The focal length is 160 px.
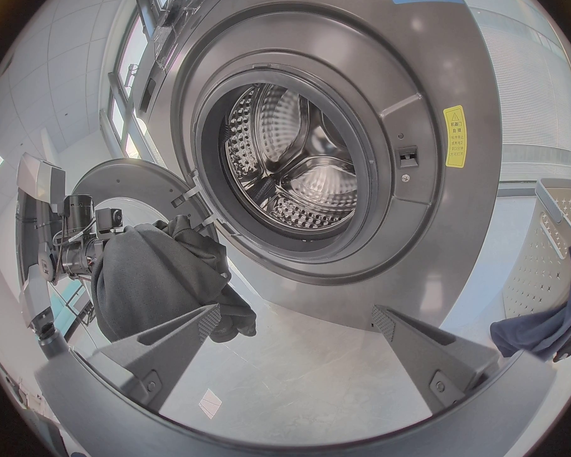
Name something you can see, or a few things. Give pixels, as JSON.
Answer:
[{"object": "basket", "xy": [555, 247]}]

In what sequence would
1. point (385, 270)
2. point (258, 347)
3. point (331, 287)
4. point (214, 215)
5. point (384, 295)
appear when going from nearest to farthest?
point (385, 270) < point (384, 295) < point (331, 287) < point (214, 215) < point (258, 347)

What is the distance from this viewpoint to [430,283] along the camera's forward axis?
7.33 inches

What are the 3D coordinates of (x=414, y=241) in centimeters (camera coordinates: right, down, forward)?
(15.9, 1.7, 16.8)

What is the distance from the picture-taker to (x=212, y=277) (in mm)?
169

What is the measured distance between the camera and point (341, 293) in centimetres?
31.5

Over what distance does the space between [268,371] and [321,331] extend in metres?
0.210

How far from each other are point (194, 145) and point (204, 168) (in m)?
0.049

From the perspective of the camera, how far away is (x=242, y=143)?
498 mm

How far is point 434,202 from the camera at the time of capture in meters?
0.128

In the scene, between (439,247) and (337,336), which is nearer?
(439,247)

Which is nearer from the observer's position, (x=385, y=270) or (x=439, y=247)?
(x=439, y=247)

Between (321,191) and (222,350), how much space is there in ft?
2.281

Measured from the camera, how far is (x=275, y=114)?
1.486ft

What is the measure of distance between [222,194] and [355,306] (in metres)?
0.387

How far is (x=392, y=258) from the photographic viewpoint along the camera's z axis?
20.2cm

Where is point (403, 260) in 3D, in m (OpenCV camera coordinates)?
(0.161, 0.046, 0.191)

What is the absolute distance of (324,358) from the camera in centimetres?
38.4
